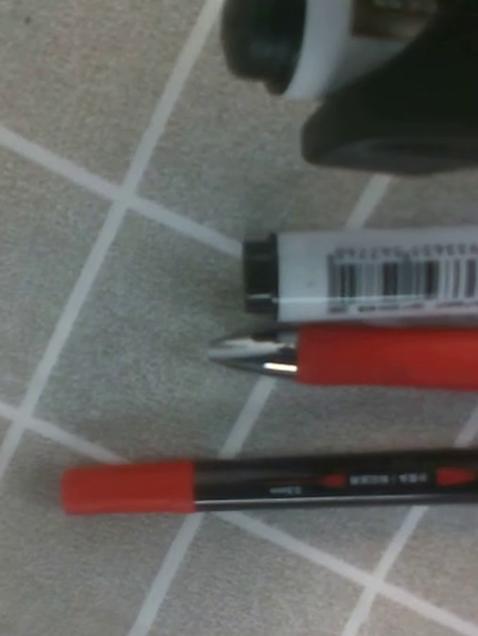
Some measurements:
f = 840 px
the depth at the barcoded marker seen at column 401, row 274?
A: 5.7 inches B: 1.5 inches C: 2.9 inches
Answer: A
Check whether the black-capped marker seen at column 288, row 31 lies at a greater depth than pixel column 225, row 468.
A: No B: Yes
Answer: A
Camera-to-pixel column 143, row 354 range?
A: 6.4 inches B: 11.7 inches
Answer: A
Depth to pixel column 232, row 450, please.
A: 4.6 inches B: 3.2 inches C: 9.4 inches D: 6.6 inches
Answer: D
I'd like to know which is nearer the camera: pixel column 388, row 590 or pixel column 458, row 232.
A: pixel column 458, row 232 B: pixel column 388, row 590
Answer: A
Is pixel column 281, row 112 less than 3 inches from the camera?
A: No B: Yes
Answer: A
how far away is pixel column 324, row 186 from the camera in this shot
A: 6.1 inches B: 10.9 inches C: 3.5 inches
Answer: A
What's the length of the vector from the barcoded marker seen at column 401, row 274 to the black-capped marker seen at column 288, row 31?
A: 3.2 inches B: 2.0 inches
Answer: B
